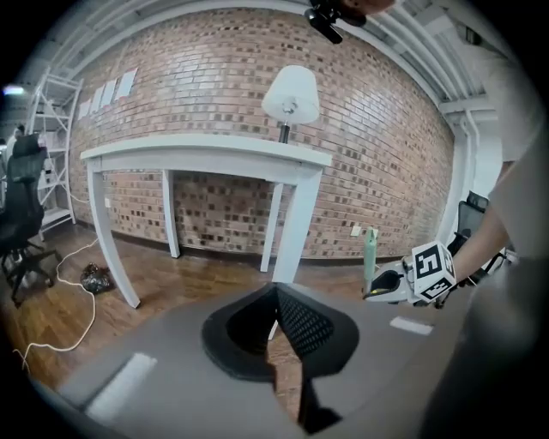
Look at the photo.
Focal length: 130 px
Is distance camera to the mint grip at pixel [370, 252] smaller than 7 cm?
No
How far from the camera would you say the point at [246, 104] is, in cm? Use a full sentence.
From the viewpoint of this photo, the point at [246, 104] is 66.5 cm away.
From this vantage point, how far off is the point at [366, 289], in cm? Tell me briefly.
The point at [366, 289] sits 22.5 cm from the camera.
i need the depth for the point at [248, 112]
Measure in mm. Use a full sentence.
The distance between the lens and the point at [248, 112] is 688 mm.
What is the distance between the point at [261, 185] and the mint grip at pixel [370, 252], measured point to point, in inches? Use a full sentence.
In the real scene, the point at [261, 185] and the mint grip at pixel [370, 252] are separated by 30.3 in, point to point.
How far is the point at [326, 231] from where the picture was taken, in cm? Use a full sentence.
The range from the camera to the point at [326, 231] is 102.2 cm.
